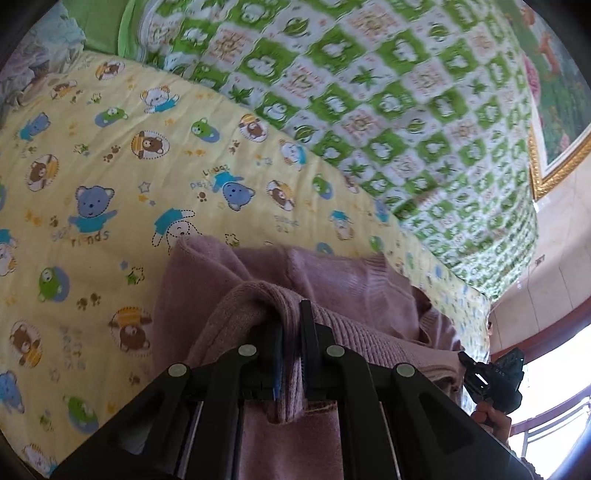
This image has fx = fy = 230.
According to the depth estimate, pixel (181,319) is 13.0 cm from the camera.
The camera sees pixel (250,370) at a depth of 7.3 cm.
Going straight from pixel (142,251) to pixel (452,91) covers 35.3 cm.
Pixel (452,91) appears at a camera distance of 16.8 cm.
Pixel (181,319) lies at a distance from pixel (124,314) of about 4.9 cm.
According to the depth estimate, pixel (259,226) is 20.9 cm from the camera.
